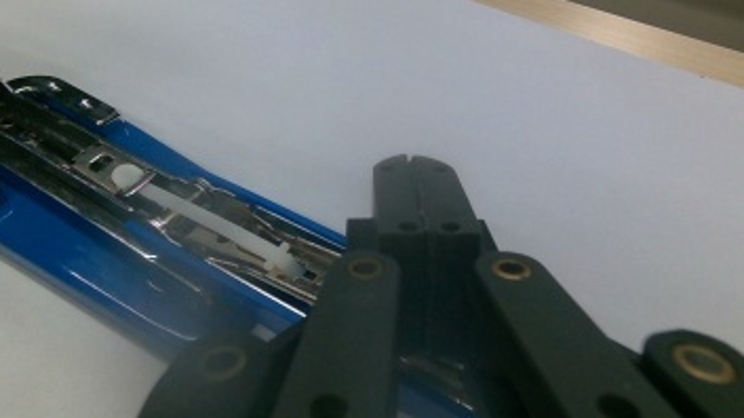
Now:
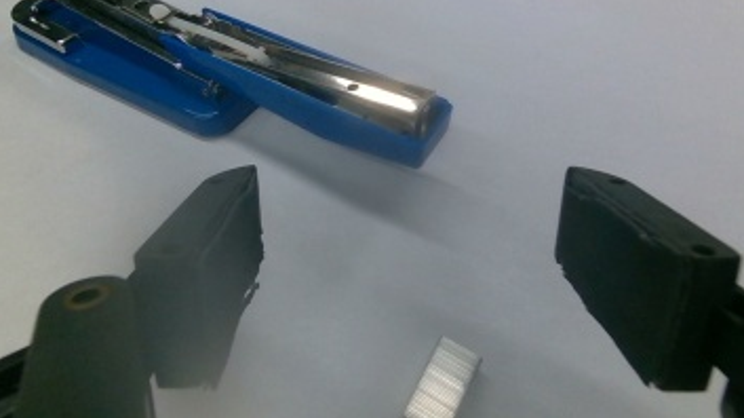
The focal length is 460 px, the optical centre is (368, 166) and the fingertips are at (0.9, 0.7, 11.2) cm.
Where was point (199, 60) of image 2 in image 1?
[184, 260]
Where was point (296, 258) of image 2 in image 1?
out of view
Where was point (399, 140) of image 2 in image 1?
out of view
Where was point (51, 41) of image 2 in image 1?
out of view
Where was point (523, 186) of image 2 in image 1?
out of view
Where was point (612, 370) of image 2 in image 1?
out of view
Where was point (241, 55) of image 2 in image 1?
[253, 256]
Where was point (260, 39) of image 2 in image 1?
[279, 224]
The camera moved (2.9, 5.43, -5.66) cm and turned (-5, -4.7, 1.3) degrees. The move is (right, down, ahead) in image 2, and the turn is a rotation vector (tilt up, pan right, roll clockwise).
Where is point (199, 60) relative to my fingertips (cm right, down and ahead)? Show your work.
Same point in image 1: (184, 260)
Lens distortion: small
Without the rotation = (184, 260) rotated by (5, 4.7, -1.3) degrees = (230, 220)
Disparity in y = 220 - 60 = 160 px
Pixels from centre = 220 - 166 = 54 px
Depth = (focal length × move down - pixels from centre × move ahead) / disparity = (460 × 5.43 - 54 × (-5.66)) / 160 = (2497.8 - (-305.64)) / 160 = 2803.44 / 160 = 17.5 cm
Right of the camera = (x - centre x) × depth / focal length = (199 - 368) × 17.5 / 460 = -6.4 cm
Down from the camera = (y - centre y) × depth / focal length = (60 - 166) × 17.5 / 460 = -4.0 cm
Offset = (right, down, depth) - fingertips = (-6.4, -4.0, 17.5) - (0.9, 0.7, 11.2) = (-7.3, -4.7, 6.3) cm
If I closed now, would that point be between the fingertips? no
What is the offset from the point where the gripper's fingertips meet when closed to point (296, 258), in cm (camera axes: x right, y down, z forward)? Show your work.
Same point in image 1: out of view, so can't triangulate
Estimated depth ≈ 15.1 cm
Right of the camera = (x - centre x) × depth / focal length = (296 - 368) × 15.1 / 460 = -2.4 cm
Down from the camera = (y - centre y) × depth / focal length = (258 - 166) × 15.1 / 460 = 3.0 cm
Offset = (right, down, depth) - fingertips = (-2.4, 3.0, 15.1) - (0.9, 0.7, 11.2) = (-3.3, 2.3, 3.9) cm
If I closed now, would that point be between the fingertips? no
